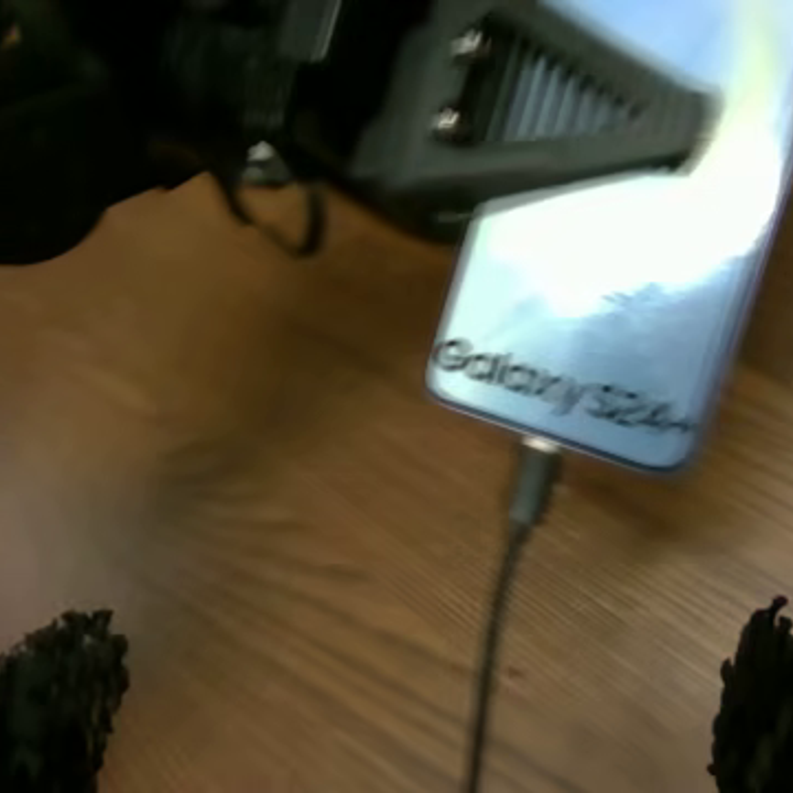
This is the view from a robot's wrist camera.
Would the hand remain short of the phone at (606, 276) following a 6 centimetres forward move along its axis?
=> Yes
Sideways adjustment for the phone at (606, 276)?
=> 4 centimetres right
